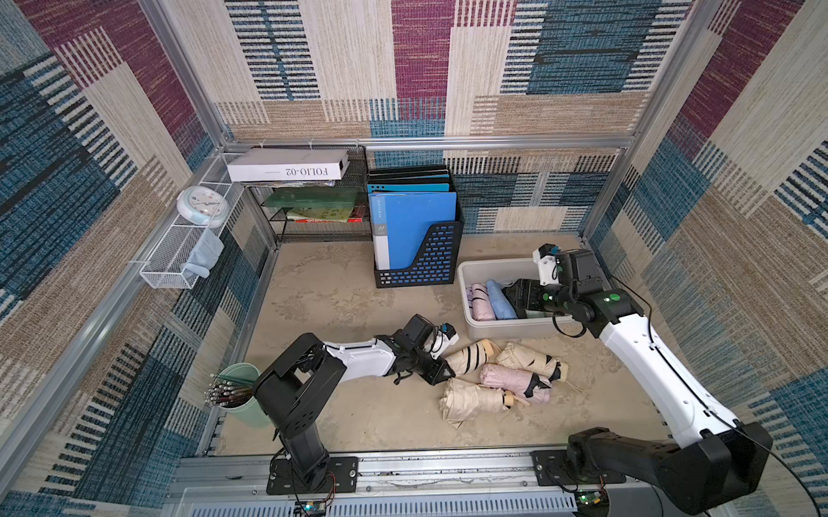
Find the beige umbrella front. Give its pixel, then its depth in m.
(460, 400), 0.796 m
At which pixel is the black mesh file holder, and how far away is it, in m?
(438, 263), 1.007 m
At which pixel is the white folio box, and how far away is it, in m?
(334, 162), 0.802 m
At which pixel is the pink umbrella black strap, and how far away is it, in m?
(533, 387), 0.827 m
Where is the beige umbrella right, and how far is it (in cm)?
(512, 353), 87.5 cm
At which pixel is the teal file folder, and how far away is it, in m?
(375, 187), 0.941 m
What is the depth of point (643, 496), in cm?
72.2
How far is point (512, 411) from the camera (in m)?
0.837
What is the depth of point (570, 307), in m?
0.590
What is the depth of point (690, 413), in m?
0.414
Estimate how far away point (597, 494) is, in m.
0.751
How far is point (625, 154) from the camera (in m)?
0.986
